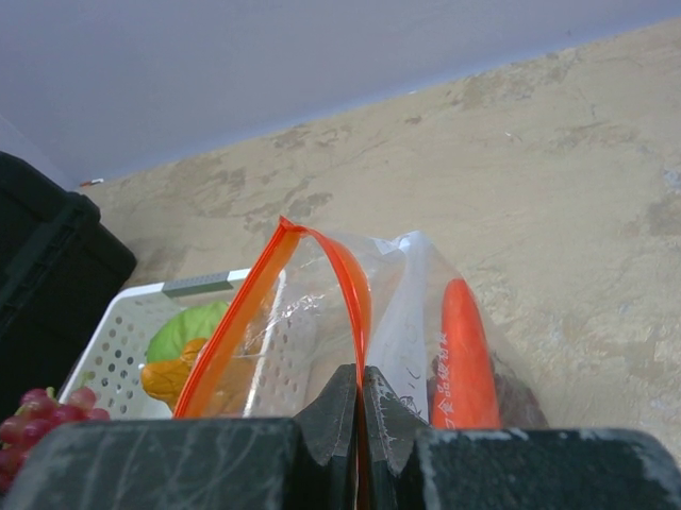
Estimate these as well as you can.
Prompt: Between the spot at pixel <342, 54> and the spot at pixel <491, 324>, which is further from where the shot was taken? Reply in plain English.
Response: The farther one is the spot at pixel <342, 54>.

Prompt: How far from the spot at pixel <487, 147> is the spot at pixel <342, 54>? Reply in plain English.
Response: About 26.3 centimeters.

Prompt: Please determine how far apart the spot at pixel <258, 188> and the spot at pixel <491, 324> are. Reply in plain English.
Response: roughly 40.0 centimeters

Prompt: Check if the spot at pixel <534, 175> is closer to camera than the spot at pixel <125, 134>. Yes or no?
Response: Yes

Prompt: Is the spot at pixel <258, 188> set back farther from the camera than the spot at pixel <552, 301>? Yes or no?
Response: Yes

